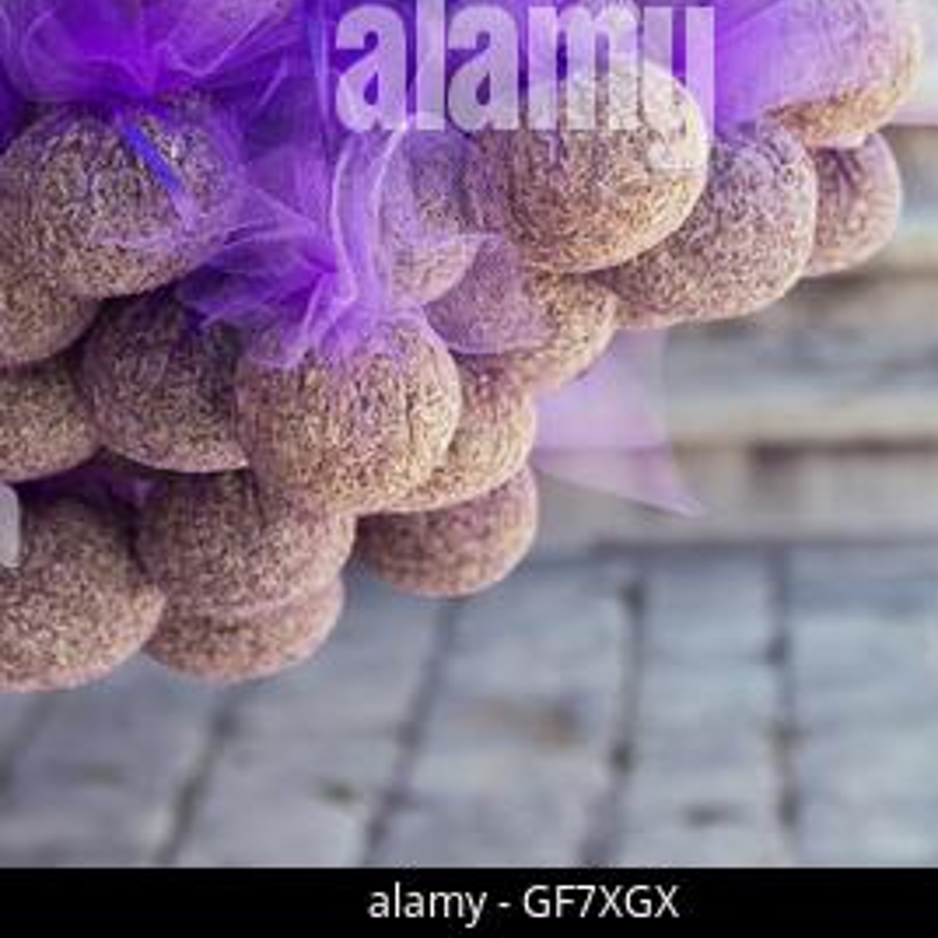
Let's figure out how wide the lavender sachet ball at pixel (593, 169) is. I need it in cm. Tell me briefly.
For the lavender sachet ball at pixel (593, 169), the width is 6.5cm.
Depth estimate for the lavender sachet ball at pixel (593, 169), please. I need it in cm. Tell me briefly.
The lavender sachet ball at pixel (593, 169) is at a depth of 102.8cm.
